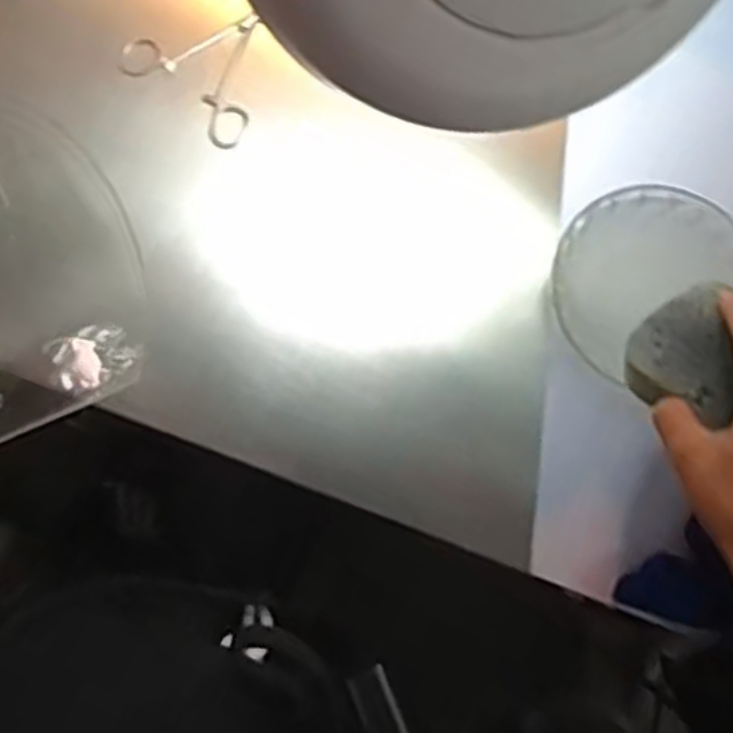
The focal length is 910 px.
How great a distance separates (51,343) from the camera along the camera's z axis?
0.478 metres

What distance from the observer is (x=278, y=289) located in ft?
2.102

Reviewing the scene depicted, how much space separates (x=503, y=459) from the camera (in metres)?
0.583

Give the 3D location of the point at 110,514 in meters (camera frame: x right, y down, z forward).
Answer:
(-0.371, 0.209, 1.320)

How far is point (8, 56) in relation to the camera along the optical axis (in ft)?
1.941

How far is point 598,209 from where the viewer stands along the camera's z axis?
1.799 ft

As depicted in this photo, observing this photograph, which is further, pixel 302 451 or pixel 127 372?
pixel 302 451

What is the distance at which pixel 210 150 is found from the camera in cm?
57.7

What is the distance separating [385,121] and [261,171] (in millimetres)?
93

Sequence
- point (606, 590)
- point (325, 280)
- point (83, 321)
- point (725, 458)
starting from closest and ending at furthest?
point (725, 458)
point (83, 321)
point (606, 590)
point (325, 280)

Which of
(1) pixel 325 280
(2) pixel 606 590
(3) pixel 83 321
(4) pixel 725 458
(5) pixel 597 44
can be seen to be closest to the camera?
(5) pixel 597 44

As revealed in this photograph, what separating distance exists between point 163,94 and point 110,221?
0.123 metres

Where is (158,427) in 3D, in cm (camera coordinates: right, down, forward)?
(-12.9, 3.7, 56.2)

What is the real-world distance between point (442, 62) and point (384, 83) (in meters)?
0.020

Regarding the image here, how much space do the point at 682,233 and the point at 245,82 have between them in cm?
28.8

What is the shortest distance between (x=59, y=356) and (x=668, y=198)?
36.4cm

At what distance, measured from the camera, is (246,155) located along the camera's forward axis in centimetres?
58.7

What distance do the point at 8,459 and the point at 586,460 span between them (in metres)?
1.021

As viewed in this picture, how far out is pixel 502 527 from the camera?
57.8 cm

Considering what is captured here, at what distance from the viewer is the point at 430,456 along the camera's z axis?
0.590 meters

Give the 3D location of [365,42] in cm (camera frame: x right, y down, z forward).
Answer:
(0.0, -10.2, 27.6)

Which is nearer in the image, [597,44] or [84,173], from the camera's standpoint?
[597,44]

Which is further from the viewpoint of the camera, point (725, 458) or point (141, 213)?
point (141, 213)
